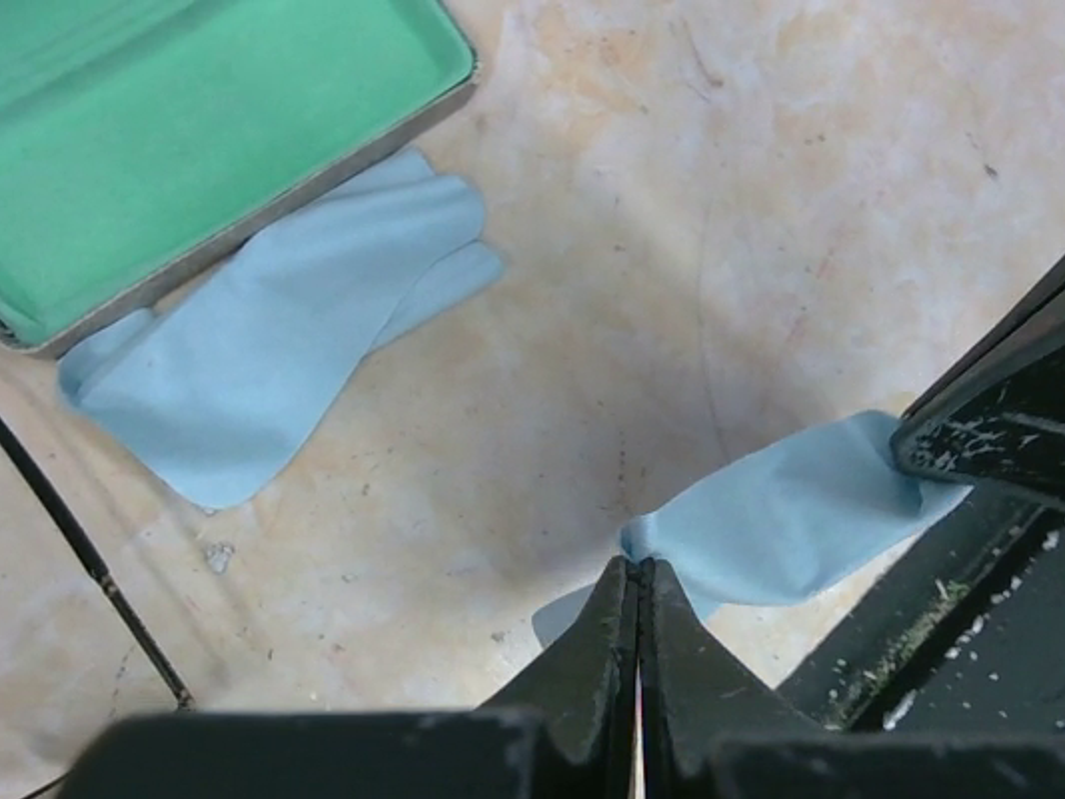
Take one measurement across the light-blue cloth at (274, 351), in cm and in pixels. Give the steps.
Physical span ≈ 12.4 cm
Opposite edges: (124, 445), (483, 223)
Span in the image = √((483 − 124)² + (445 − 223)²) = 422 px
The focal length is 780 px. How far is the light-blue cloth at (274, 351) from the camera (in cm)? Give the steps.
Depth = focal length × physical span ÷ span in the image = 780 × 12.4 ÷ 422 = 22.9 cm
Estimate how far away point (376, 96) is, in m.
0.248
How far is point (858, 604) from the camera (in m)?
0.308
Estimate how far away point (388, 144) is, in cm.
24.4
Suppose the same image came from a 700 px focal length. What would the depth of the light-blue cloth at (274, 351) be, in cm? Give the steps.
Depth = focal length × physical span ÷ span in the image = 700 × 12.4 ÷ 422 = 20.6 cm
